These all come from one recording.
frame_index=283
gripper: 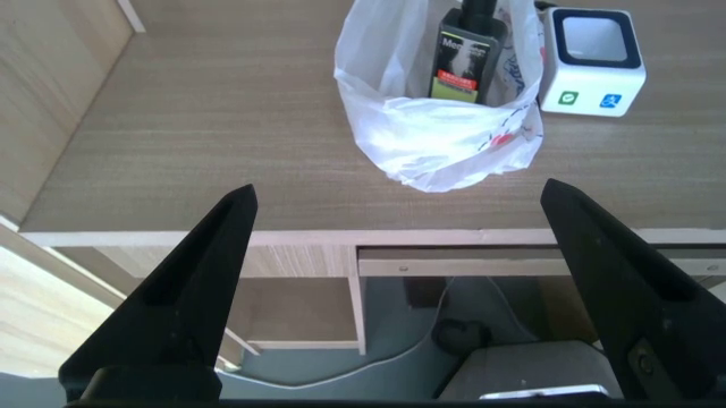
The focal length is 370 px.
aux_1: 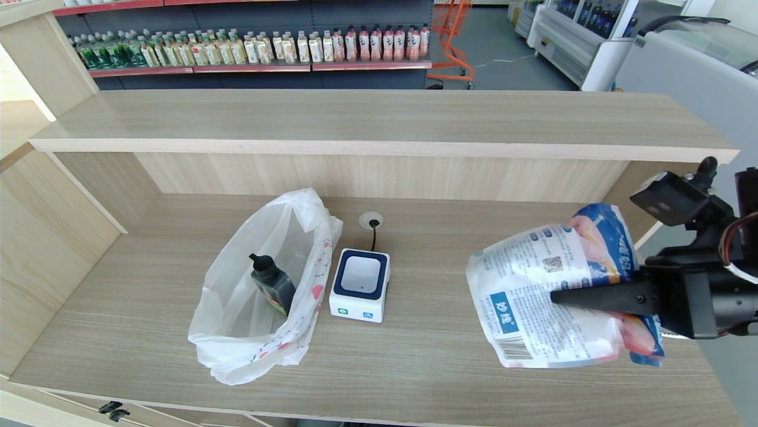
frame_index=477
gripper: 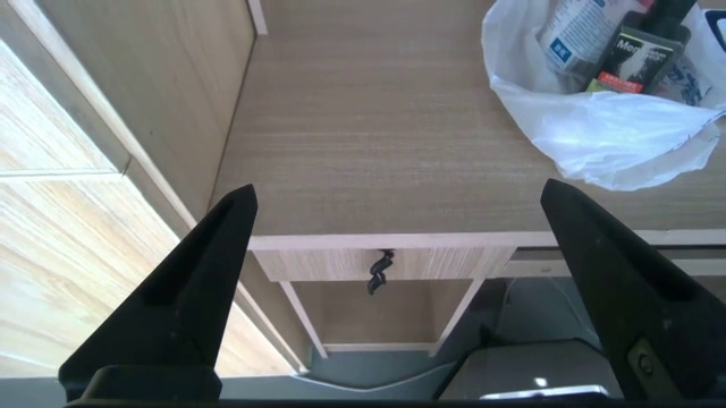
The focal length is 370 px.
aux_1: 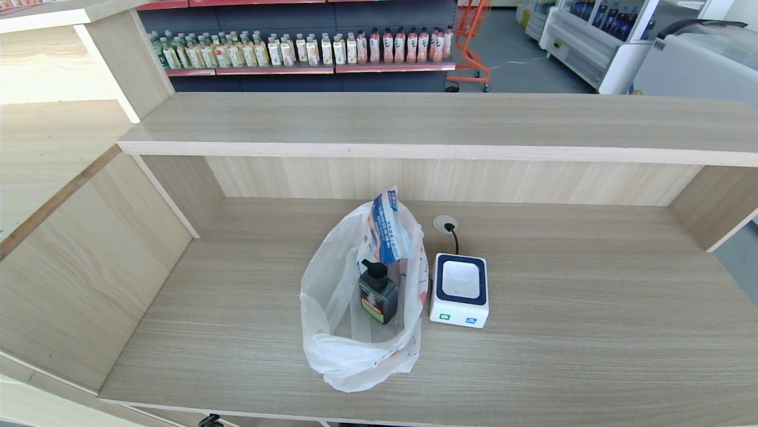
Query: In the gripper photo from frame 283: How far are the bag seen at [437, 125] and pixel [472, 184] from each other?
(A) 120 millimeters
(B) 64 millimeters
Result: (B)
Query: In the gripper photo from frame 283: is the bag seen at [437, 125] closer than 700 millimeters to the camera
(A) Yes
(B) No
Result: (A)
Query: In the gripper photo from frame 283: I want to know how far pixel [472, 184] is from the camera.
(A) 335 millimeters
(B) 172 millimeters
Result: (A)
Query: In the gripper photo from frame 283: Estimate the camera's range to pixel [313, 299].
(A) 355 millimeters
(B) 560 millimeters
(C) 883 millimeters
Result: (C)
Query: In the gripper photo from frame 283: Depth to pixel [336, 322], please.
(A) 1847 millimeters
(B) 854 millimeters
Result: (B)
